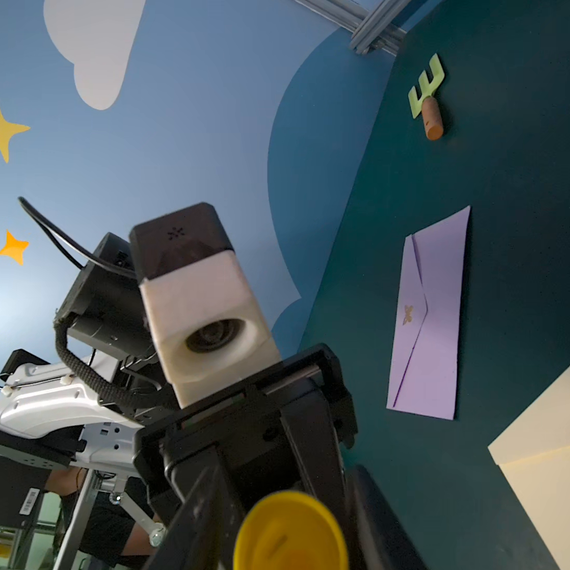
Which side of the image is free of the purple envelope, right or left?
Left.

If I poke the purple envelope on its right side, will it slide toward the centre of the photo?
Yes.

